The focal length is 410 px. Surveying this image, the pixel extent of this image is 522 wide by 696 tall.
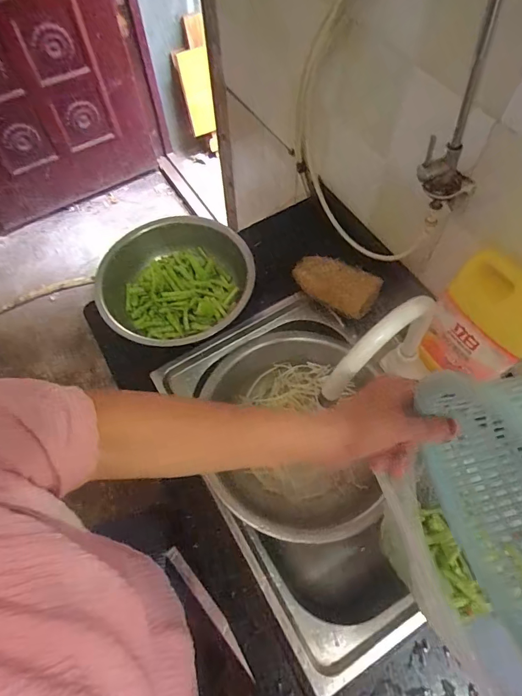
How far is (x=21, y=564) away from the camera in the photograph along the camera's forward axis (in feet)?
0.88

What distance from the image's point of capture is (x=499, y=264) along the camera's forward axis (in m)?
0.54

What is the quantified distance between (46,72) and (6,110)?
333 mm

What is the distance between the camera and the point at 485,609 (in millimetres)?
449

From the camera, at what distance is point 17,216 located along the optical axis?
5.307ft

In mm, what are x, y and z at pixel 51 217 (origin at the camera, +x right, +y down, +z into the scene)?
(-851, -530, 1681)

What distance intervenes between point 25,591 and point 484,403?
1.250ft

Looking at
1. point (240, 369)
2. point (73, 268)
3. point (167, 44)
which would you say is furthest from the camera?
point (167, 44)

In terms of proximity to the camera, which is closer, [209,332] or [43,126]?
[209,332]

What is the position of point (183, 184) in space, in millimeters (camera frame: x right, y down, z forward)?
(-330, -691, 1757)

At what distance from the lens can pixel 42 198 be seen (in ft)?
5.38

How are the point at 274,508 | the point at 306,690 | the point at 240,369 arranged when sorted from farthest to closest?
the point at 240,369
the point at 274,508
the point at 306,690

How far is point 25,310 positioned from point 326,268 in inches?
52.76

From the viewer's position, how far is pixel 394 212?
3.501 feet

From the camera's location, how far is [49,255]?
5.325 ft

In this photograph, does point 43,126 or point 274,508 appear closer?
point 274,508

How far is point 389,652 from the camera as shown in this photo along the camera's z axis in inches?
20.64

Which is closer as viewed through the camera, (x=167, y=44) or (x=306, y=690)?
(x=306, y=690)

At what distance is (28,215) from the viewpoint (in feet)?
5.38

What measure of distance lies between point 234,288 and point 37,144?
3.817 ft

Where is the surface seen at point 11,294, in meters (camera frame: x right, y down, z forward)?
(-0.954, -0.203, 1.585)

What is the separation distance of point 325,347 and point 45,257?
1346mm

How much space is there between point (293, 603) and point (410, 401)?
0.38 metres
